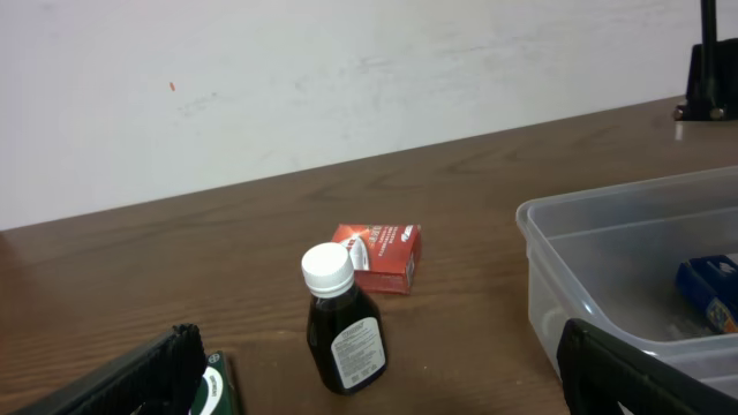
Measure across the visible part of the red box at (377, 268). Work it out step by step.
Real size: about 6.7 cm
Endpoints: (377, 225), (377, 292)
Apparent size = 292 - 225 = 67 px
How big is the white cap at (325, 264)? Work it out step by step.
Real size: about 3.3 cm
Endpoints: (319, 244), (336, 296)
Apparent size = sqrt((336 - 319)^2 + (296 - 244)^2) = 55 px
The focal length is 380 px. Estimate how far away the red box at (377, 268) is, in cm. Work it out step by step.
Depth = focal length * real size / apparent size = 380 * 6.7 / 67 = 38.0 cm
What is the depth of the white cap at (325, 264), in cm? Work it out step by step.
Depth = focal length * real size / apparent size = 380 * 3.3 / 55 = 22.8 cm
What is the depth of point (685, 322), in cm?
26.6
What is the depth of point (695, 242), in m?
0.285
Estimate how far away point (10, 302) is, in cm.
42.8
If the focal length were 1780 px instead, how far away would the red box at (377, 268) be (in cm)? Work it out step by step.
Depth = focal length * real size / apparent size = 1780 * 6.7 / 67 = 178.0 cm
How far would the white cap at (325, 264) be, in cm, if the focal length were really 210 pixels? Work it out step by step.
Depth = focal length * real size / apparent size = 210 * 3.3 / 55 = 12.6 cm
